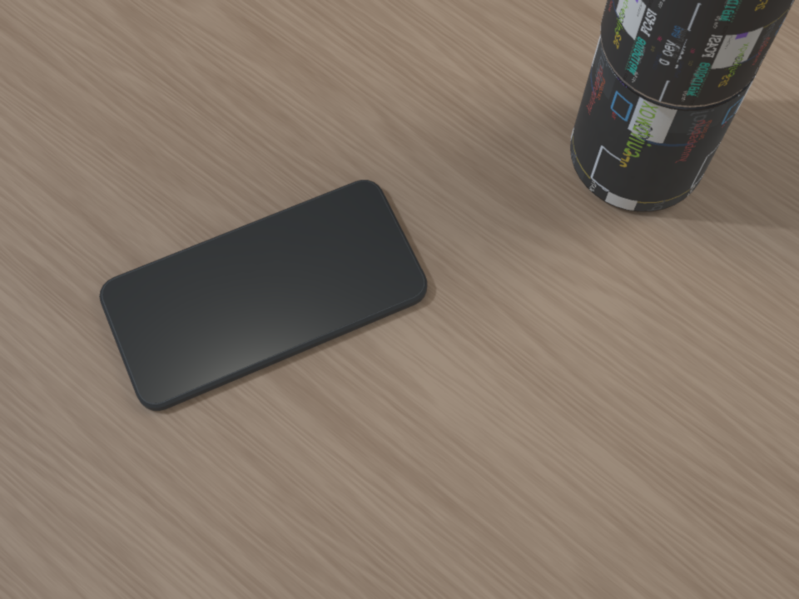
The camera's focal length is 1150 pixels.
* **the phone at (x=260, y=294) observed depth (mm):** 586
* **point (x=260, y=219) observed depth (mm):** 604
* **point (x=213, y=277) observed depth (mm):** 590
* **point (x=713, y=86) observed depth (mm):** 493
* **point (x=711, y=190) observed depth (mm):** 620
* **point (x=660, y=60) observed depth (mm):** 483
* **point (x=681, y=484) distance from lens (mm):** 559
